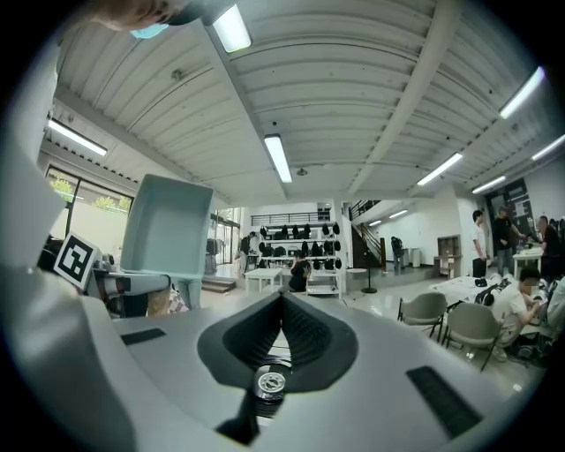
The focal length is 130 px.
<question>Would you say the surface at 317,161 is behind the surface at 222,297, depth-wise, from the camera's view? Reply YES or NO.</question>
<answer>NO</answer>
<question>Figure out whether the surface at 394,214 or the surface at 258,127 is nearer the camera.</question>
<answer>The surface at 258,127.</answer>
<question>Ranking the surface at 343,289 and the surface at 307,206 by distance from the camera, which comes out farther?</question>
<answer>The surface at 307,206 sits farther back.</answer>
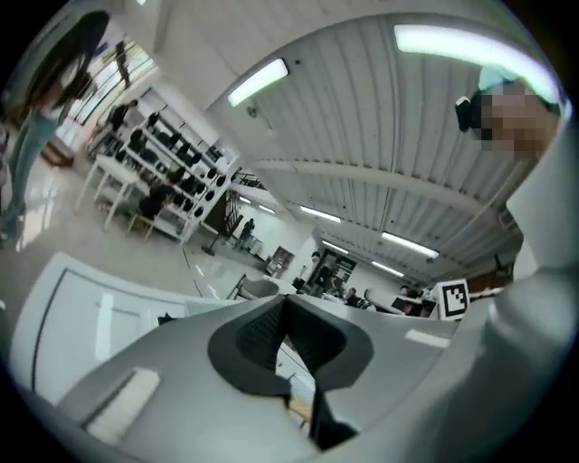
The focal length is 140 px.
<question>Would you say the surface at 190,241 is behind the surface at 330,212, depth-wise, from the camera's view? Reply YES or NO.</question>
<answer>NO</answer>
<question>Figure out whether the surface at 384,165 or the surface at 232,145 is nearer the camera.</question>
<answer>The surface at 384,165.</answer>
<question>Ranking the surface at 212,193 and the surface at 393,165 by distance from the camera, which comes out farther?</question>
<answer>The surface at 212,193 sits farther back.</answer>
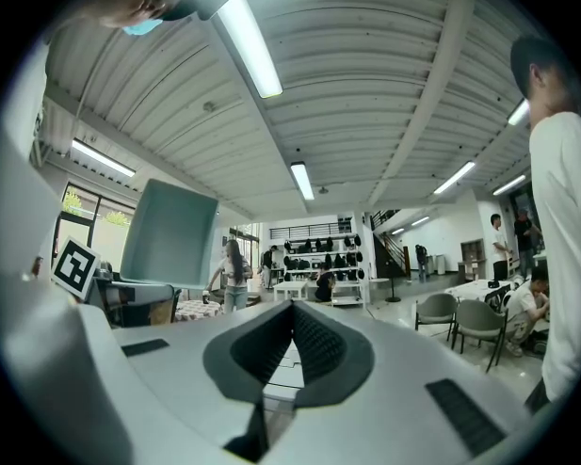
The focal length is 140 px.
<question>Would you say the surface at 295,130 is behind the surface at 267,220, depth-wise, from the camera's view? Reply YES or NO.</question>
<answer>NO</answer>
<question>Figure out whether the surface at 294,183 or the surface at 258,109 is nearer the camera.</question>
<answer>The surface at 258,109.</answer>
<question>Ranking the surface at 258,121 and the surface at 270,120 by distance from the camera, which comes out farther?</question>
<answer>The surface at 270,120 sits farther back.</answer>
